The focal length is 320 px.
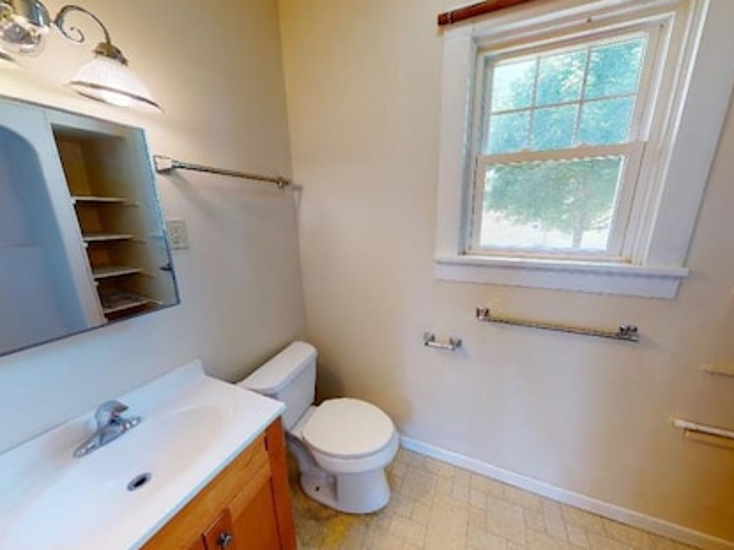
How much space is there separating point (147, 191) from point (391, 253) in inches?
37.9

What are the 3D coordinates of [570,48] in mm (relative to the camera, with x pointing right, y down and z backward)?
(761, -837, -1113)

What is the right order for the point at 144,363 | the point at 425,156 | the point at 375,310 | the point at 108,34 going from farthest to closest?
the point at 375,310, the point at 425,156, the point at 144,363, the point at 108,34

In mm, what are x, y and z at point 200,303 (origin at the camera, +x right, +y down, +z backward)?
(-639, 111, -1290)

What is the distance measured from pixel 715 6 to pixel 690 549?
1.98m

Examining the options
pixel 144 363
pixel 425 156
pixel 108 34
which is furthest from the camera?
pixel 425 156

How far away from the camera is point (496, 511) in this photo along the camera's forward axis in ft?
4.72

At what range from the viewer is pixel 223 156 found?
1319mm

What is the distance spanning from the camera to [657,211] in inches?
40.0

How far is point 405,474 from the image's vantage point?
166cm

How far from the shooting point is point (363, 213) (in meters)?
1.54

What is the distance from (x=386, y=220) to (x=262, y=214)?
0.58 m

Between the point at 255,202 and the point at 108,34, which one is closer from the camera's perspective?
the point at 108,34

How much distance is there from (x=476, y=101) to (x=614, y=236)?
0.76m

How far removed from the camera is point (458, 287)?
4.66 feet

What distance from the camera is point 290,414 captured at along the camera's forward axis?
150 cm

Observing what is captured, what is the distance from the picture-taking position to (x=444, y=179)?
1310 mm

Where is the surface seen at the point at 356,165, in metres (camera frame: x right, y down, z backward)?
(-0.04, -0.52, -1.50)

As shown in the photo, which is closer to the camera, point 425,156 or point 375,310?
point 425,156

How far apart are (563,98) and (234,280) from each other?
152 centimetres

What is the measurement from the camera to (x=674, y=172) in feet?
3.17

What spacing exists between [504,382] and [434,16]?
1581 millimetres

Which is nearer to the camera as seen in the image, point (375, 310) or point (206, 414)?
point (206, 414)
